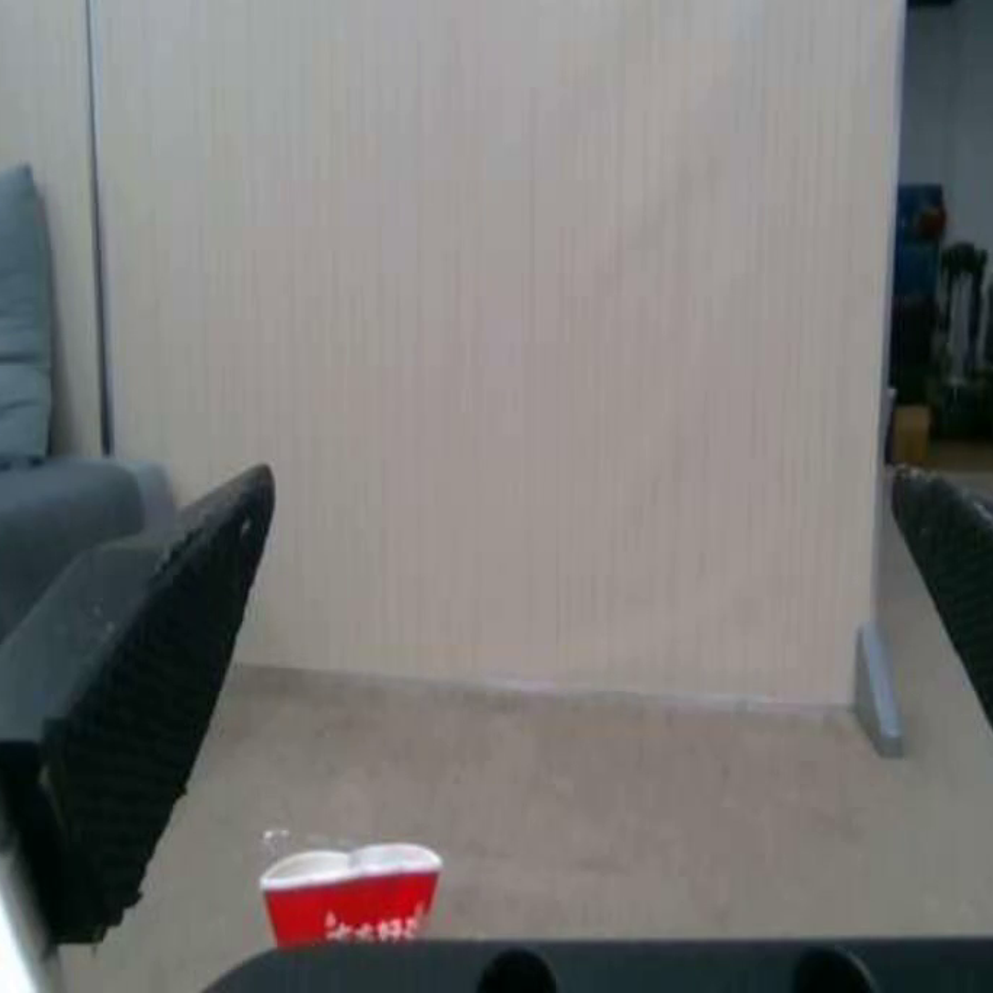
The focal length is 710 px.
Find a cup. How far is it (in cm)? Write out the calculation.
Pixel: (350, 893)
Edges: (264, 899), (437, 887)
Span in pixels = sqrt((437 - 264)**2 + (899 - 887)**2) = 173 px
Real span ~ 14.0 cm
Depth = focal length * real span / span in pixels = 710 * 14.0 / 173 = 57.5 cm
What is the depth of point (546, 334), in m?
1.163
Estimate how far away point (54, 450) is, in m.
1.258
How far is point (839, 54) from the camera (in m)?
1.060
